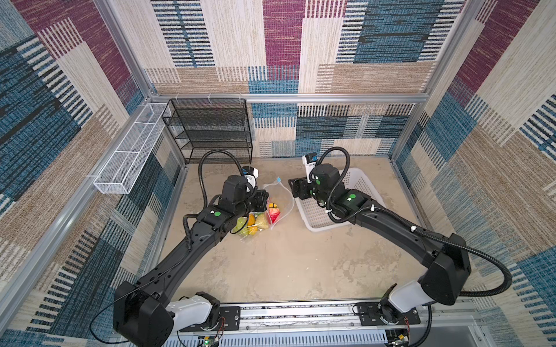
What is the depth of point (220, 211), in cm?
56.6
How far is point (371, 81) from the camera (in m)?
0.929
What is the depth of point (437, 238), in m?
0.454
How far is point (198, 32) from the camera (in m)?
0.769
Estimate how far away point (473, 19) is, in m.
0.736
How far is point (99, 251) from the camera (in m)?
0.691
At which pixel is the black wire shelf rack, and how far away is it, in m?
(194, 124), 1.084 m
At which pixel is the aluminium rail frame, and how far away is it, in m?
(454, 322), 0.739 m
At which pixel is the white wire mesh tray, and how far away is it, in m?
(120, 174), 0.718 m
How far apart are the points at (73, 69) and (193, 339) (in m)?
0.883
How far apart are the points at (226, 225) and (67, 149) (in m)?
0.479
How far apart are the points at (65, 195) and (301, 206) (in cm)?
74.5
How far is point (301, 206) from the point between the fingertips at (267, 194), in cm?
19.9
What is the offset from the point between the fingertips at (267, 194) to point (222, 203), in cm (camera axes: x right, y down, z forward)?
-11.0, 1.0, -19.9
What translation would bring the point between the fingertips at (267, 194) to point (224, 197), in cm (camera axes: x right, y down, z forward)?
-10.3, -0.6, -20.4
